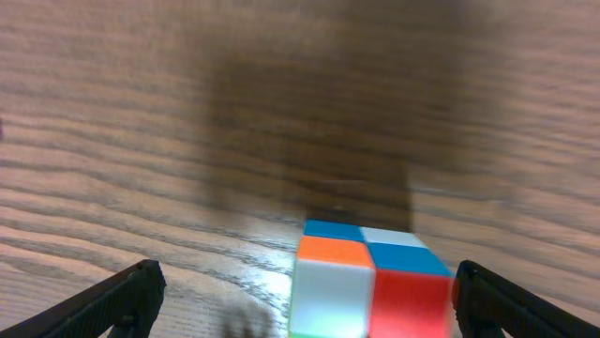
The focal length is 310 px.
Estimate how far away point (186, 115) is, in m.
0.147
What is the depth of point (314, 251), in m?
0.105
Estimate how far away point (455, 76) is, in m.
0.138
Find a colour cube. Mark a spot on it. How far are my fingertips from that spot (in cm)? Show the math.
Where the fingertips would meet: at (299, 277), depth ≈ 9.5 cm
Colour cube: at (371, 284), depth ≈ 9.5 cm
Forward = object depth - fingertip depth = 9.5 - 9.5 = 0.0 cm
Right of the fingertips ≈ 2.3 cm
Down from the fingertips ≈ 0.2 cm
Straight-line distance = √(forward² + right² + down²) = √(0.0² + 2.3² + 0.2²) = 2.3 cm
